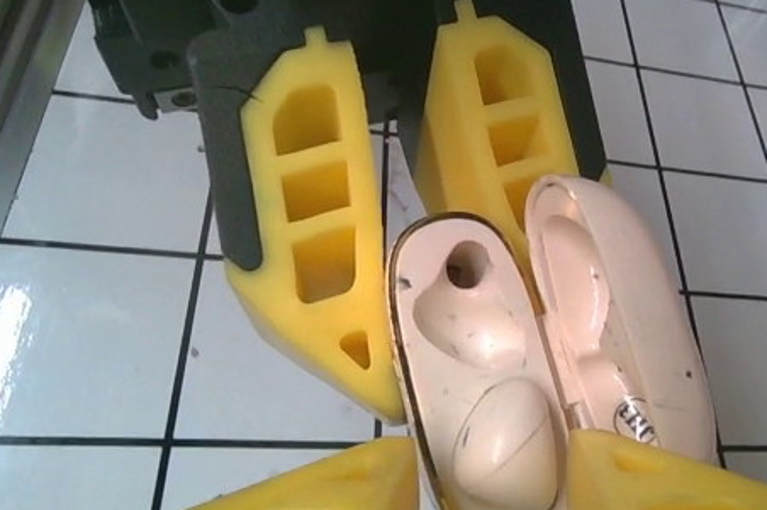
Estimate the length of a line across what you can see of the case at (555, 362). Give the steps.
Actual size ≈ 4.2 cm
Opposite edges: (410, 416), (684, 316)
Size in the image = √((684 − 410)² + (416 − 316)²) = 292 px
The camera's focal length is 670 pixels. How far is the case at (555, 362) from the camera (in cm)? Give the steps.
Distance from the camera = focal length × actual size ÷ size in the image = 670 × 4.2 ÷ 292 = 9.6 cm
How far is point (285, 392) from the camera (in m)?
0.343
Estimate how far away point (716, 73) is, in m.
0.565
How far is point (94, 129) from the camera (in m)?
0.387
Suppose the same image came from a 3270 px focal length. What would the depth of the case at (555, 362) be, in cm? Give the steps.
Distance from the camera = focal length × actual size ÷ size in the image = 3270 × 4.2 ÷ 292 = 47.0 cm
